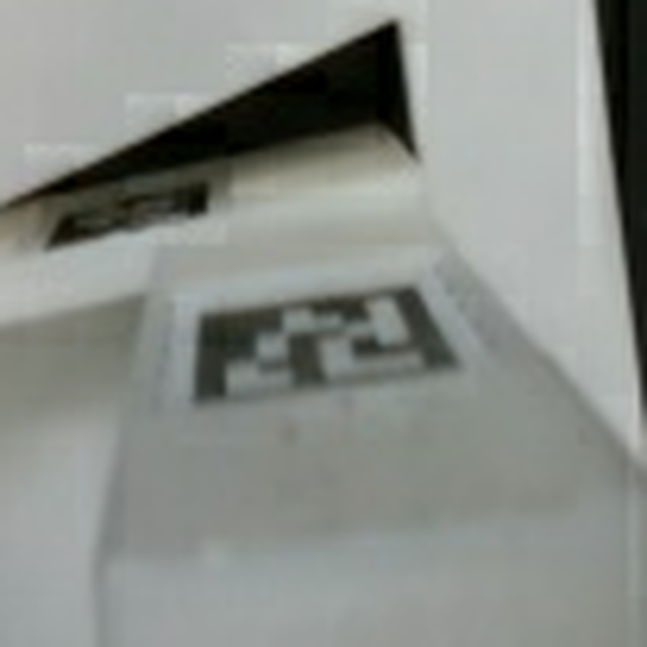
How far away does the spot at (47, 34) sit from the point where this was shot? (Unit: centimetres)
Roughly 10.9 centimetres from the viewpoint.

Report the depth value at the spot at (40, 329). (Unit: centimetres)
Close to 13.7 centimetres.

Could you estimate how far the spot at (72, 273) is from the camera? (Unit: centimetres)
The spot at (72, 273) sits about 11.3 centimetres away.

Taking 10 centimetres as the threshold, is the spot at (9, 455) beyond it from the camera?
yep

